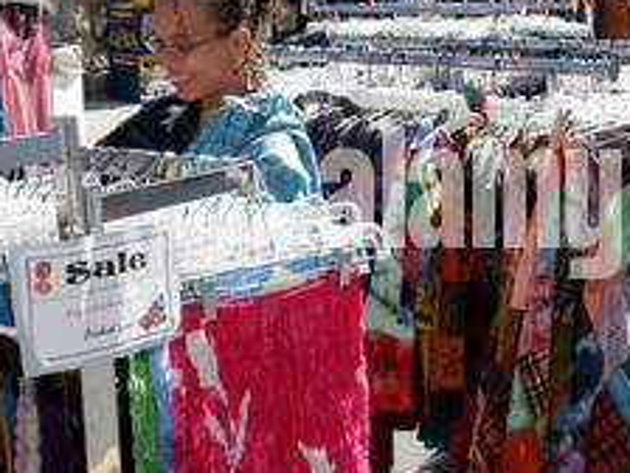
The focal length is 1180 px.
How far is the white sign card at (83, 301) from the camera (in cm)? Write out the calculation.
Edge pixels: (13, 311), (179, 281)
Real size ≈ 24.8 cm
Size in pixels = √((179 - 13)² + (311 - 281)²) = 169 px
Depth = focal length · real size / size in pixels = 1180 · 24.8 / 169 = 173.2 cm
